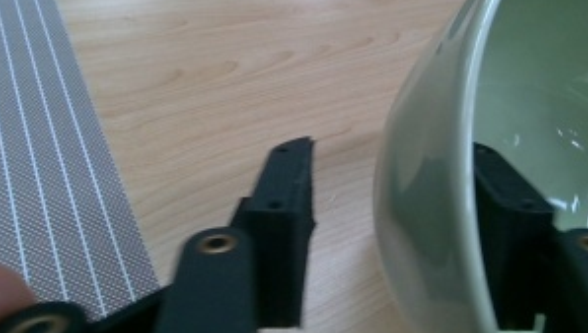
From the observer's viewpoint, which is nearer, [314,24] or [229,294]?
[229,294]

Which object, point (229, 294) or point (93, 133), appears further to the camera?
point (93, 133)

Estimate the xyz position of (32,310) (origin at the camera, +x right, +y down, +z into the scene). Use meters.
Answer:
(-0.037, 0.021, 0.067)

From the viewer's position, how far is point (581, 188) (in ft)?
0.520

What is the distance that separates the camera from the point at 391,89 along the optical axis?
1.133 feet

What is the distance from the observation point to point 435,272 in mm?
72

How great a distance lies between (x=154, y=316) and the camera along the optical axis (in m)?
0.073

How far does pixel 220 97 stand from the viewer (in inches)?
12.23

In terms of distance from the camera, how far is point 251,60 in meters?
0.344

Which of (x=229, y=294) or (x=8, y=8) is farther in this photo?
(x=8, y=8)

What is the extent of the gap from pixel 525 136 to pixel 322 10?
0.297 meters

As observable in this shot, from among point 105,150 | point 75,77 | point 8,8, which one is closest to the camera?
point 105,150

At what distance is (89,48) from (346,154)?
20.2 centimetres

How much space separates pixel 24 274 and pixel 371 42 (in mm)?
308

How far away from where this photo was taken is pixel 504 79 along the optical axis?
14.6 centimetres

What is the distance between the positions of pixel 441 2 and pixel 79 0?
356mm

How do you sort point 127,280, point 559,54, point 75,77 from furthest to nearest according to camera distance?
point 75,77 > point 127,280 > point 559,54

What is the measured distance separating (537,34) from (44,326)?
15.0 centimetres

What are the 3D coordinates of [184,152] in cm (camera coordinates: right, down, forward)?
(-6.6, -0.9, 27.4)

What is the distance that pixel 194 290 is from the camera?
0.065 meters

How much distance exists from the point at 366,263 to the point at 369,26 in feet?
0.830

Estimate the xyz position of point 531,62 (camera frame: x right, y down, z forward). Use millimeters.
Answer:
(85, -37, 142)

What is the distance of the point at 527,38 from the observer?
134mm
